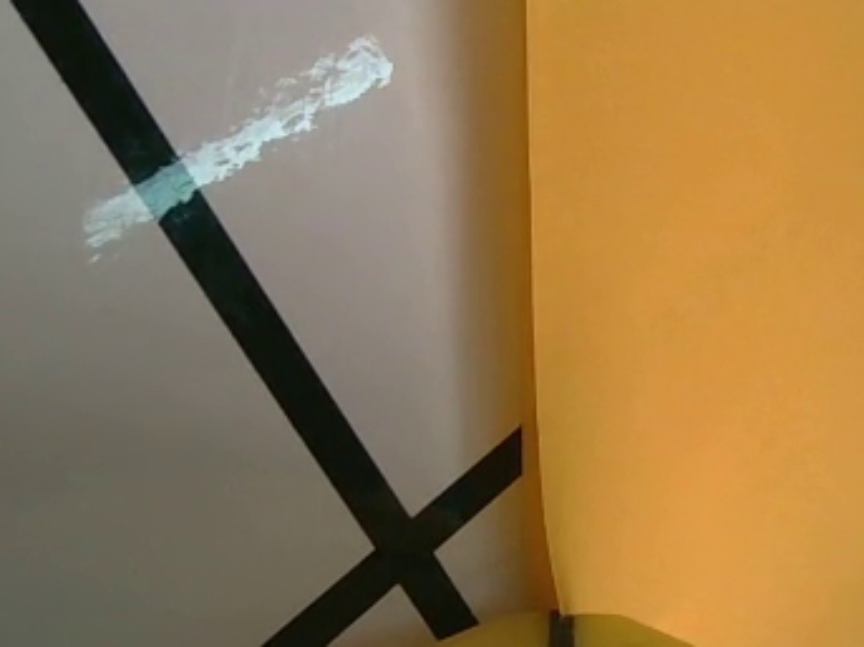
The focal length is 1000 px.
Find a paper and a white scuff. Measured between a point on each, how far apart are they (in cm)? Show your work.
Paper: at (822, 54), depth ≈ 10.8 cm
White scuff: at (358, 69), depth ≈ 8.0 cm
Difference across the image ≈ 4.6 cm
Depth difference = 10.8 − 8.0 = 2.8 cm
Straight-line distance = √(difference across the image² + depth difference²) = √(4.6² + 2.8²) = 5.4 cm
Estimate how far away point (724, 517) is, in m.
0.105
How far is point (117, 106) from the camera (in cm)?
7.0
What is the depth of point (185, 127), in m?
0.073
